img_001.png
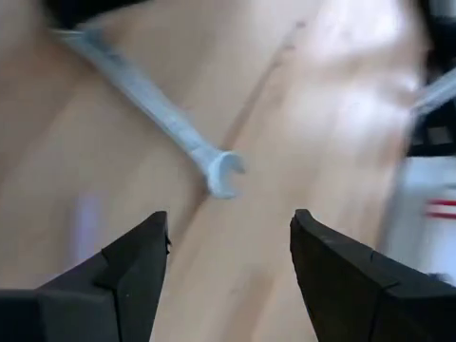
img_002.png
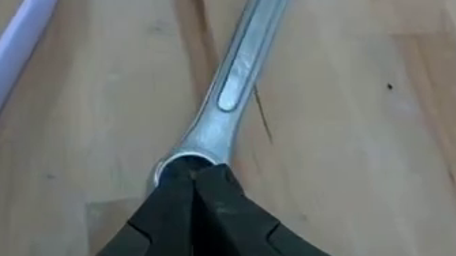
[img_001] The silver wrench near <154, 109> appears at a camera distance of 6.1 inches.
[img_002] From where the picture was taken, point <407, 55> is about 4.8 inches away.
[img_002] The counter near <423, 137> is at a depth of 4.5 inches.
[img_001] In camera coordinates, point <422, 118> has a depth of 17.3 inches.
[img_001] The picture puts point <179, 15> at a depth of 6.5 inches.
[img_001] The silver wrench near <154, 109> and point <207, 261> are 3.6 inches apart.
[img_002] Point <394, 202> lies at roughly 4.2 inches from the camera.
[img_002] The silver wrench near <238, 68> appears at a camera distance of 4.2 inches.
